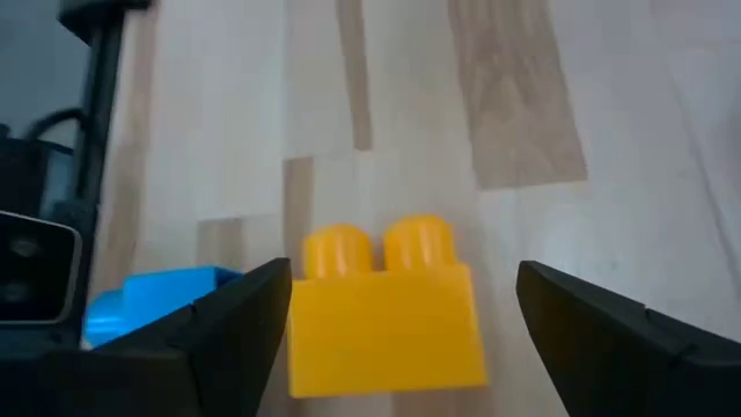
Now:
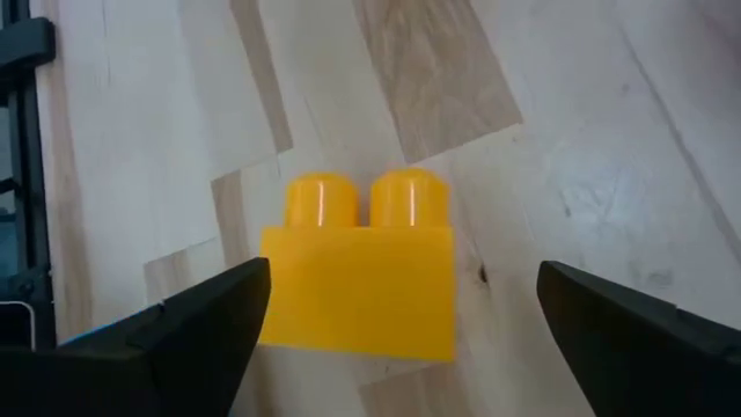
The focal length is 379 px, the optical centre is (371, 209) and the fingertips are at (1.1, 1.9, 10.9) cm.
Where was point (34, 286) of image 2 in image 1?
[80, 216]
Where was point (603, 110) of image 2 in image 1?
[659, 184]
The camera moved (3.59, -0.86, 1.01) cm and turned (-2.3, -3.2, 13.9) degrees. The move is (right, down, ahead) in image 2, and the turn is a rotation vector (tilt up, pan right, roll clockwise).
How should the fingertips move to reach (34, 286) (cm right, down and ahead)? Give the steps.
In image 1: (80, 216)
Lens distortion: small
Without the rotation = (80, 216) rotated by (2.3, 3.2, -13.9) degrees = (121, 265)
Disparity in x = 121 − 34 = 87 px
Pixels from centre = 121 − 371 = -250 px
Depth = (focal length × move right − pixels from centre × move ahead) / disparity = (379 × 3.59 − (-250) × 1.01) / 87 = (1360.61 − (-252.5)) / 87 = 1613.11 / 87 = 18.5 cm
Right of the camera ≈ -16.6 cm
Down from the camera ≈ 3.8 cm
Offset = (right, down, depth) − fingertips = (-16.6, 3.8, 18.5) − (1.1, 1.9, 10.9) = (-17.7, 1.9, 7.6) cm
Is that point where the fingertips would close? no
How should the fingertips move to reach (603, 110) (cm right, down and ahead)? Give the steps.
In image 1: (659, 184)
Lens distortion: small
Without the rotation = (659, 184) rotated by (2.3, 3.2, -13.9) degrees = (679, 92)
Disparity in x = 679 − 603 = 76 px
Pixels from centre = 679 − 371 = 308 px
Depth = (focal length × move right − pixels from centre × move ahead) / disparity = (379 × 3.59 − 308 × 1.01) / 76 = (1360.61 − 311.08) / 76 = 1049.53 / 76 = 13.8 cm
Right of the camera ≈ 8.6 cm
Down from the camera ≈ -3.6 cm
Offset = (right, down, depth) − fingertips = (8.6, -3.6, 13.8) − (1.1, 1.9, 10.9) = (7.5, -5.5, 2.9) cm
Is that point where the fingertips would close? no
